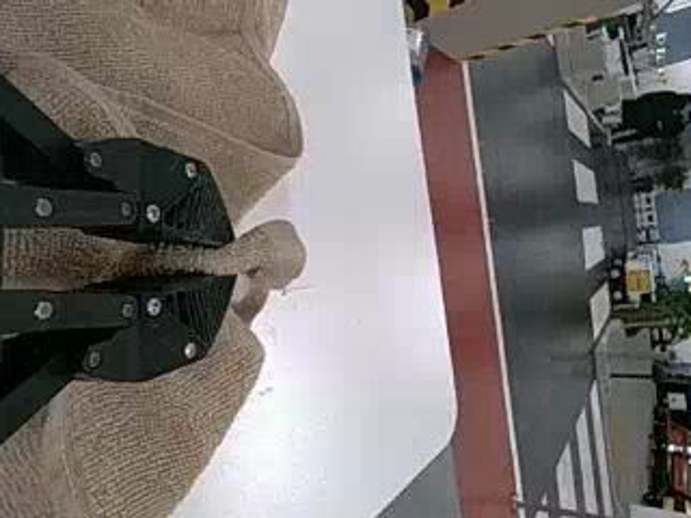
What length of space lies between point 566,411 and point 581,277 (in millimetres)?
2039

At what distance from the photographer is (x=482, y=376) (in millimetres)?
2721

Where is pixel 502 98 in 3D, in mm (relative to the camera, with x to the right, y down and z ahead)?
(1261, -1296, 3652)

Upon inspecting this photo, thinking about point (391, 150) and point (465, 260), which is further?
point (465, 260)

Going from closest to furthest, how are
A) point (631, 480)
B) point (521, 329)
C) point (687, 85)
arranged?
point (521, 329)
point (631, 480)
point (687, 85)

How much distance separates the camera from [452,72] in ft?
9.197

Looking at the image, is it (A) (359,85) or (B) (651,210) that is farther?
(B) (651,210)

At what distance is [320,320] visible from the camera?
373 mm

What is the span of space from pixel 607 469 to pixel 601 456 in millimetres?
395

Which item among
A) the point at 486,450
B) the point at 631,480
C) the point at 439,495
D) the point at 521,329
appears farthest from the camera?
the point at 631,480

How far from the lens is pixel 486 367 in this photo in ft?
9.184

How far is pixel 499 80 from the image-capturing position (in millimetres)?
3630

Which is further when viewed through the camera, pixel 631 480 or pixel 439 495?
pixel 631 480

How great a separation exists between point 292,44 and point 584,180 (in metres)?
7.119

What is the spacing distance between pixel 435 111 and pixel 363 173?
2266 mm

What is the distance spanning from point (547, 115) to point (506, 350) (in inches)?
122.70

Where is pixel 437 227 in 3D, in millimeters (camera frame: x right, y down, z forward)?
(484, -164, 2424)

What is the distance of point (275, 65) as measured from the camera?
1.189 feet

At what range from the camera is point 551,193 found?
187.61 inches

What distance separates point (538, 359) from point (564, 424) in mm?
981

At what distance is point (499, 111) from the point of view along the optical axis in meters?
3.533

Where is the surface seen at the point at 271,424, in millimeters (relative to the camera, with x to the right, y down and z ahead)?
(-50, 112, 324)

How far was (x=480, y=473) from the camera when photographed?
8.392 ft
